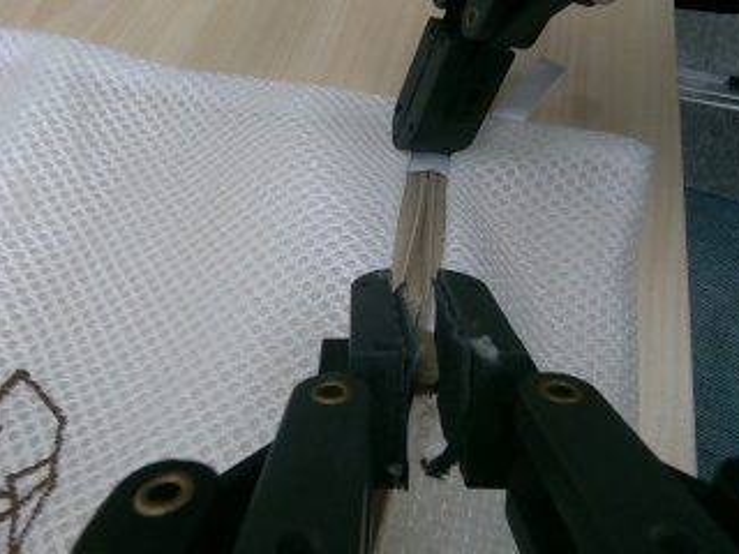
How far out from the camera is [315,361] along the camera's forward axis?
141mm

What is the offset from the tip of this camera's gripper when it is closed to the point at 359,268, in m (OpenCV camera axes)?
(-0.014, -0.010, 0.038)

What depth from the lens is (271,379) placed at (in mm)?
140

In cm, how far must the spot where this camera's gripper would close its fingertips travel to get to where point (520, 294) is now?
4.7

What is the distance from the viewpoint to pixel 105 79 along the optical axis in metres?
0.183

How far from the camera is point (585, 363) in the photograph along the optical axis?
0.139 meters

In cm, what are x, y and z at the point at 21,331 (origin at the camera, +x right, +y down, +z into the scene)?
(-10.0, 1.6, 14.5)

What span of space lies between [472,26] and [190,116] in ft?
0.339

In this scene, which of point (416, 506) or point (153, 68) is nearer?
point (416, 506)

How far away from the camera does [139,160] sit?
0.563 feet

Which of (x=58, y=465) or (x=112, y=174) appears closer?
(x=58, y=465)

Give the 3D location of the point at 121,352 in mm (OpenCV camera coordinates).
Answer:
(-70, 21, 142)

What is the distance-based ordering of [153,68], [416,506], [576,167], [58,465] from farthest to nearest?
[153,68]
[576,167]
[58,465]
[416,506]

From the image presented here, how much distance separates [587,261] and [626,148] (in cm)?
3.9

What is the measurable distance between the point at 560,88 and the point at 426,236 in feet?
0.295

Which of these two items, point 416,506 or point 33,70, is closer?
point 416,506

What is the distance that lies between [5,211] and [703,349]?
261mm

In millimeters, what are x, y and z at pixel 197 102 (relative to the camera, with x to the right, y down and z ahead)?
(-62, -63, 181)

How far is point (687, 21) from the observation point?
1.217 m

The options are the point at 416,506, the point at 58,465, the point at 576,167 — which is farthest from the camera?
the point at 576,167

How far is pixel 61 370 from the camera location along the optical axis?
5.49 inches

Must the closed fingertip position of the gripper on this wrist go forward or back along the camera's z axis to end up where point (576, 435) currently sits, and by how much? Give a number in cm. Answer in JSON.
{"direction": "back", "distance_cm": 5.4}

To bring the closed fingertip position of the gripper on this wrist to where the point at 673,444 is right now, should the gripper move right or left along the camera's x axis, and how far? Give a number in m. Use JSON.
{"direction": "right", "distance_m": 0.072}

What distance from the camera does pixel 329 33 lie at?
0.682 feet

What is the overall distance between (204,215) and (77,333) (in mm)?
51

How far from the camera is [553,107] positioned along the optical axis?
18.8 cm

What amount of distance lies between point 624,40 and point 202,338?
0.202 metres
